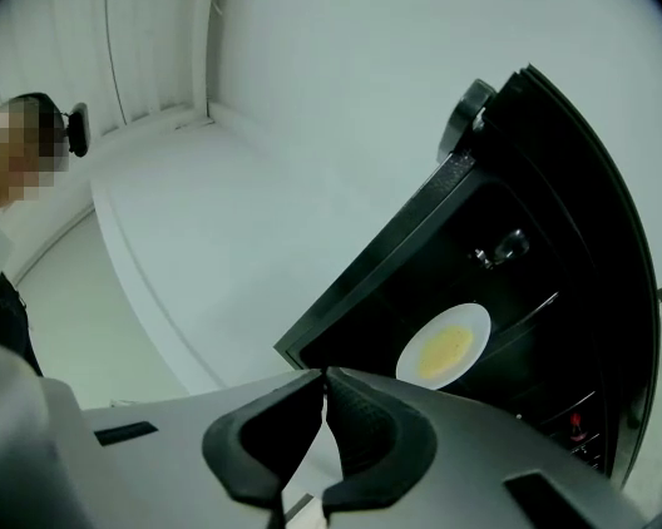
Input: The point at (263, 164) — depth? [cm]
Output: 118 cm.
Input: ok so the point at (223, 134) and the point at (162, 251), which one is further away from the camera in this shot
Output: The point at (223, 134).
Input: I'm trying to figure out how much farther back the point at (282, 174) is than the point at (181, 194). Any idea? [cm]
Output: 31 cm.
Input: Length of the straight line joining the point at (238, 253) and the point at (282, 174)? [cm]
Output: 66 cm.
